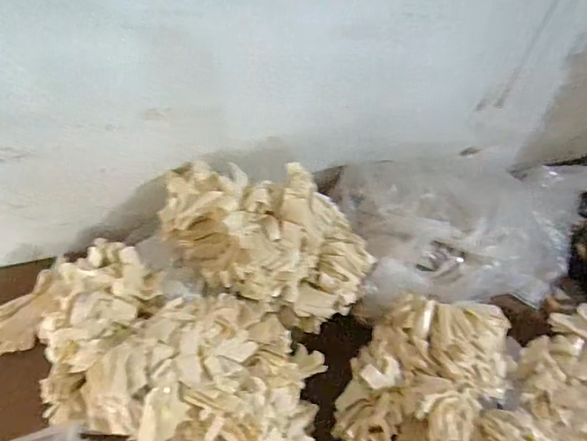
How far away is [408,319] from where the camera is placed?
70.1 cm

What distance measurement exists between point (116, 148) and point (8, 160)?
0.490 ft

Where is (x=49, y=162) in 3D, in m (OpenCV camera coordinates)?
(-0.371, -0.088, 0.703)

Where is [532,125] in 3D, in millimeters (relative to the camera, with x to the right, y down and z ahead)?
(482, -191, 930)

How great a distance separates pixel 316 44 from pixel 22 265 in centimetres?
63.9

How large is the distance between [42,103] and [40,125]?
0.119ft

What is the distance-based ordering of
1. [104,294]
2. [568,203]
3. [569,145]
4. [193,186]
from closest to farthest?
[104,294] → [193,186] → [568,203] → [569,145]

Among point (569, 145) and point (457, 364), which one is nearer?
point (457, 364)

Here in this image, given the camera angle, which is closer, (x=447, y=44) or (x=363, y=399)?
(x=363, y=399)

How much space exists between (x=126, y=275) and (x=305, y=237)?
0.838 feet

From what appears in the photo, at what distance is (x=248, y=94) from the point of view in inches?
29.51

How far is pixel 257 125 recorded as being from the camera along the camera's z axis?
30.72 inches

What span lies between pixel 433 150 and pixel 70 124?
635 mm

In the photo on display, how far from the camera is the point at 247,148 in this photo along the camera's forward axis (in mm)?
788

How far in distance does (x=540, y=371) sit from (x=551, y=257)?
7.67 inches

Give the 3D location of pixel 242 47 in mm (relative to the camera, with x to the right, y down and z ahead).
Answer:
(-78, -266, 709)

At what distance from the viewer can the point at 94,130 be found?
697 mm

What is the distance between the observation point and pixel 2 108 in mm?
605

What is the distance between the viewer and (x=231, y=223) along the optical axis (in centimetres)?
65.4

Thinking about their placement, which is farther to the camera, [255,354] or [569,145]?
[569,145]

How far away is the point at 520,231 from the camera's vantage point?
0.77 meters

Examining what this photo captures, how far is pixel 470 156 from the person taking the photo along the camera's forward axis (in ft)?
3.01

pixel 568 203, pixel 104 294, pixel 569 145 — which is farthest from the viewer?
pixel 569 145
